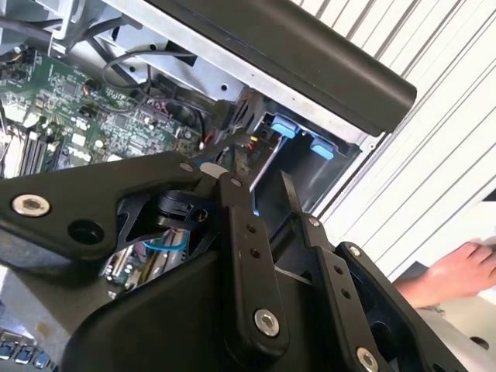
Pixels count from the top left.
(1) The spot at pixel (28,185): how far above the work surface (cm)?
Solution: Its height is 27.6 cm.
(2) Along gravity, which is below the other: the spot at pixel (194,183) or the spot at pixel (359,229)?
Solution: The spot at pixel (359,229) is lower.
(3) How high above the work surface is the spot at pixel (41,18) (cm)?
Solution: Its height is 4.9 cm.
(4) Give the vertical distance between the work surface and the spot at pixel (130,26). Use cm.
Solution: Its height is 8.1 cm.
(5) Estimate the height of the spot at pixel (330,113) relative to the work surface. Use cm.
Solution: It's 15.8 cm up.
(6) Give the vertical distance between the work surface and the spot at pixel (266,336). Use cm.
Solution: It's 30.0 cm up.
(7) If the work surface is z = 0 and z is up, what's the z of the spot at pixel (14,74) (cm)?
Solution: Its height is 0.0 cm.
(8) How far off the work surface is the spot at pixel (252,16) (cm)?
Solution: Its height is 15.4 cm.
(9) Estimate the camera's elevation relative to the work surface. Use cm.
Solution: The camera is at 33.8 cm.
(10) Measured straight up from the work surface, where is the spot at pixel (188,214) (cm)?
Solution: It's 24.8 cm up.
